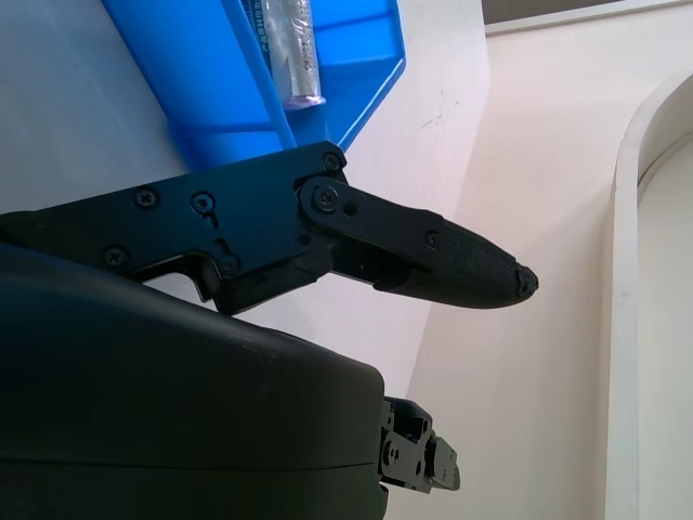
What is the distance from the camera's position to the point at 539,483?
0.458m

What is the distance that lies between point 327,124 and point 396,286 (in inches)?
6.96

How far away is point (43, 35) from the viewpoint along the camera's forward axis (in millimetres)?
165

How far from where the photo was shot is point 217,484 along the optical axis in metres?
0.061

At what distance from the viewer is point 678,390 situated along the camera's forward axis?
472mm

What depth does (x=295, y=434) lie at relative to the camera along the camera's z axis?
0.231ft

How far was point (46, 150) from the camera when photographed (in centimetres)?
16.9

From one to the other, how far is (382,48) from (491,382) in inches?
15.91

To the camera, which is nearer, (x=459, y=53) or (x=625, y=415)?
(x=625, y=415)

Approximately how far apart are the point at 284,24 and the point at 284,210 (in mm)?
161

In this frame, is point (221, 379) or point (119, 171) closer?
point (221, 379)

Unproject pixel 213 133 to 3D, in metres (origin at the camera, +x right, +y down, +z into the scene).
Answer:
(-0.068, -0.061, 0.203)

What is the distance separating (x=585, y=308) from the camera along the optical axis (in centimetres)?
53.1

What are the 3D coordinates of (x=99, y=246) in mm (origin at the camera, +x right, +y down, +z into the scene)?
(-42, -2, 69)

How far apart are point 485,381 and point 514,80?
0.535m

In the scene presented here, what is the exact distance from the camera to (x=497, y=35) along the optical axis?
2.695ft

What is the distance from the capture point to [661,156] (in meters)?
0.600

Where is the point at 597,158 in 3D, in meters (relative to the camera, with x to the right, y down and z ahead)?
(0.358, -0.152, 0.626)

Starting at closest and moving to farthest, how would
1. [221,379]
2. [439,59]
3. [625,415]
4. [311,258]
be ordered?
[221,379] < [311,258] < [625,415] < [439,59]

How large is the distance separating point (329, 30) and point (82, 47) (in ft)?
0.548

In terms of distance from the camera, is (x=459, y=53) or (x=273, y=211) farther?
(x=459, y=53)

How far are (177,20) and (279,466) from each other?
0.172 m

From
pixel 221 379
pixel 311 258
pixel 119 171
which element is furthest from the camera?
pixel 119 171
